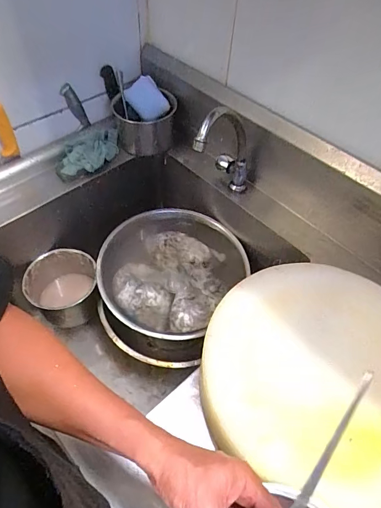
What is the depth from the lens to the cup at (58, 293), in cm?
93.0
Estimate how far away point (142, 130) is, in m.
0.814
